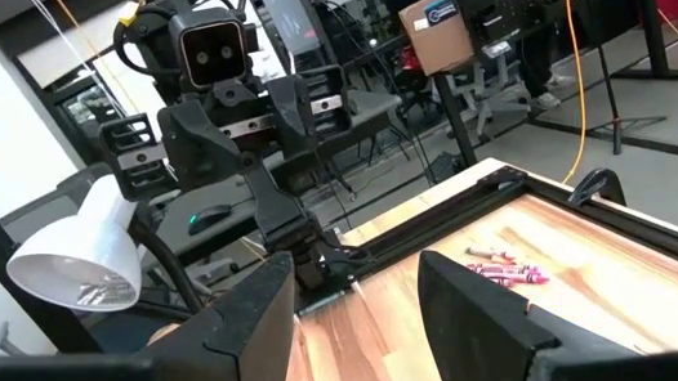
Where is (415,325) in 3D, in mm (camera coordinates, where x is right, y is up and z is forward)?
(95, -168, 523)

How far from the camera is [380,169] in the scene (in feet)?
11.844

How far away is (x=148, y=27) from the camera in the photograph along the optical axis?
331 millimetres

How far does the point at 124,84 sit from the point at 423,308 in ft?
11.575

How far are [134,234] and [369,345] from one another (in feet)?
1.071

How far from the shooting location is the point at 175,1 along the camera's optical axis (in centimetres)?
33.0

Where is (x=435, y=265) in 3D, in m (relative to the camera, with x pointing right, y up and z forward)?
(0.022, -0.017, 0.095)

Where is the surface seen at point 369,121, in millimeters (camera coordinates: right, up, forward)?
(74, 170, 1040)

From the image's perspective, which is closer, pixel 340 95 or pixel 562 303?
pixel 340 95

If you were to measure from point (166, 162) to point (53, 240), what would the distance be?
0.197 metres

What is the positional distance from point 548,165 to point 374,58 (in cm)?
157.4

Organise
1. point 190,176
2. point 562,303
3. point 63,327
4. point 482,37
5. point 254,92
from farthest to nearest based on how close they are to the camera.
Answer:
point 482,37
point 63,327
point 562,303
point 254,92
point 190,176

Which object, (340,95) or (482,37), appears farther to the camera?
(482,37)

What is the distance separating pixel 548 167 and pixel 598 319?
7.493ft

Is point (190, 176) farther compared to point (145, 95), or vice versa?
point (145, 95)

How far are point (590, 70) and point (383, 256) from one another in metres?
3.449

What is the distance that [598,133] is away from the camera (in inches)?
100.71

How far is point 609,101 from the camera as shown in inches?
111.67

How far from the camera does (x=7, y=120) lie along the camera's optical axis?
2899 millimetres

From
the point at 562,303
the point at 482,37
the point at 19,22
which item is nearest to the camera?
the point at 562,303

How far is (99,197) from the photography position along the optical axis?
471mm

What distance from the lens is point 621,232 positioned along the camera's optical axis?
504 mm

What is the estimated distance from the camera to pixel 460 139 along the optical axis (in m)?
2.746
